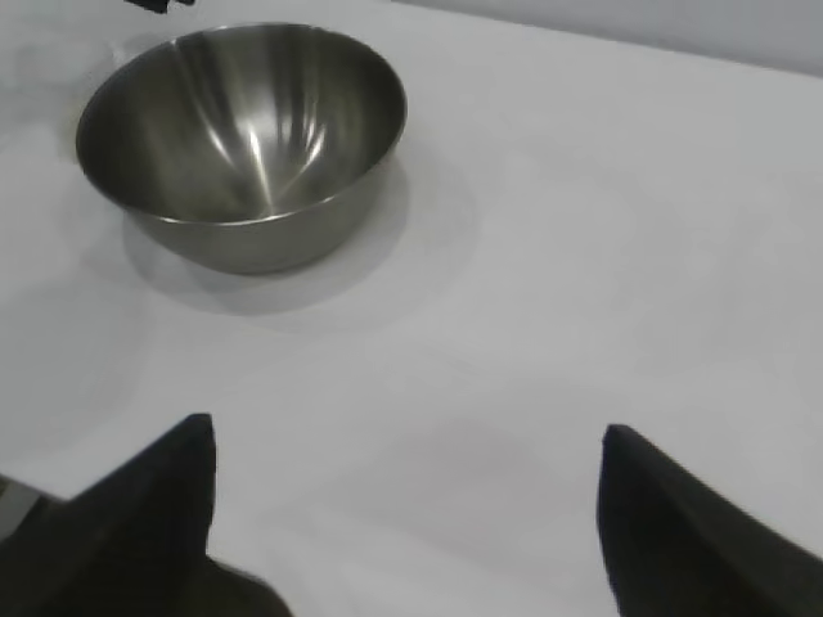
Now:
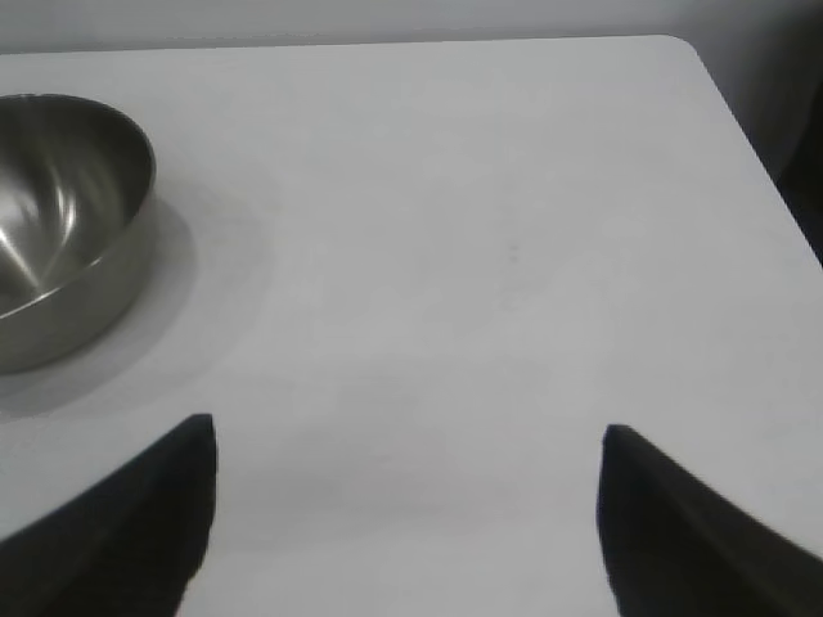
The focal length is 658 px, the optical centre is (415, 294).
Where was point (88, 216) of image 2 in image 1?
[330, 152]
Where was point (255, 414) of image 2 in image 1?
[425, 381]
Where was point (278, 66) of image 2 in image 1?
[535, 52]
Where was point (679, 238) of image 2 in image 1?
out of view
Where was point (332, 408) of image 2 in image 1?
[498, 401]
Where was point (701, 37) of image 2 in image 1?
out of view
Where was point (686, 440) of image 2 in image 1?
out of view
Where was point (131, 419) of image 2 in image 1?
[317, 347]
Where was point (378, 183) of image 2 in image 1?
[604, 193]
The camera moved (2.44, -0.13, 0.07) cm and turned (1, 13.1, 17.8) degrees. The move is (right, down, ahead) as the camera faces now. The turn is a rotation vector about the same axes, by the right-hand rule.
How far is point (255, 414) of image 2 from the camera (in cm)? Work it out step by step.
Match in image 1: (425, 381)
Lens distortion: small
Without the rotation = (425, 381) rotated by (-1, -13.1, -17.8) degrees = (304, 410)
Disparity in x = 304 − 255 = 49 px
Pixels from centre = 304 − 415 = -111 px
Depth = (focal length × move right − pixels from centre × move ahead) ÷ disparity = (658 × 2.44 − (-111) × 0.07) ÷ 49 = (1605.52 − (-7.77)) ÷ 49 = 1613.29 ÷ 49 = 32.9 cm
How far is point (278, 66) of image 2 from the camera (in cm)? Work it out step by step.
Match in image 1: (535, 52)
Lens distortion: small
Without the rotation = (535, 52) rotated by (-1, -13.1, -17.8) degrees = (308, 64)
Disparity in x = 308 − 278 = 30 px
Pixels from centre = 308 − 415 = -107 px
Depth = (focal length × move right − pixels from centre × move ahead) ÷ disparity = (658 × 2.44 − (-107) × 0.07) ÷ 30 = (1605.52 − (-7.49)) ÷ 30 = 1613.01 ÷ 30 = 53.8 cm
